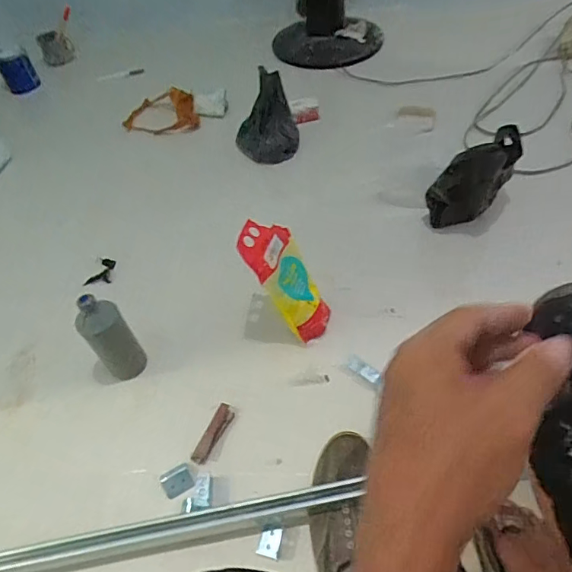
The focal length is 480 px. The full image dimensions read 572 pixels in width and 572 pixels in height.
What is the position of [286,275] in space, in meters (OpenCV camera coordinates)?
(0.001, -0.018, 0.839)

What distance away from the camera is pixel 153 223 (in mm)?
1136

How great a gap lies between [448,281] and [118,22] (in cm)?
123.4

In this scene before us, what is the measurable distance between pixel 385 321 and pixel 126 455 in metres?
0.53

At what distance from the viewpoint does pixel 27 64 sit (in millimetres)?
1641

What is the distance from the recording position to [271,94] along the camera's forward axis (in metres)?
1.24

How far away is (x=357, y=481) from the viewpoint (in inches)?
27.48

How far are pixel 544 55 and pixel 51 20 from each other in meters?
1.70

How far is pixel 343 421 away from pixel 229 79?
38.62 inches

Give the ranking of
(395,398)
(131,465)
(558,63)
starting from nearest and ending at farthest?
1. (395,398)
2. (131,465)
3. (558,63)

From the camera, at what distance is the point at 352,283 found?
56.95 inches

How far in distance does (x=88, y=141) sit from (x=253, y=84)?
36.81 inches

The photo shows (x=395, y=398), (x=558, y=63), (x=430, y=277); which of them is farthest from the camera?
(x=558, y=63)

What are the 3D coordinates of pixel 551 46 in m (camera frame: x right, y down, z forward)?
(0.907, -0.821, 1.636)

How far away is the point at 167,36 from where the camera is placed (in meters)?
1.39

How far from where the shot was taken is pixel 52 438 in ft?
2.64

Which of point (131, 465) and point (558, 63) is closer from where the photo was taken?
point (131, 465)

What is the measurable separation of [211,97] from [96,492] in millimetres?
1119

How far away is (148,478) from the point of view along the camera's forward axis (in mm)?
774

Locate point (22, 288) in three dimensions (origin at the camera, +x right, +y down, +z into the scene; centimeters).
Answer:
(-59.3, 0.6, 107.6)

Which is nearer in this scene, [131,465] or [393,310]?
[131,465]

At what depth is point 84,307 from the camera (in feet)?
2.53

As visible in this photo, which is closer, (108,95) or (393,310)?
(393,310)
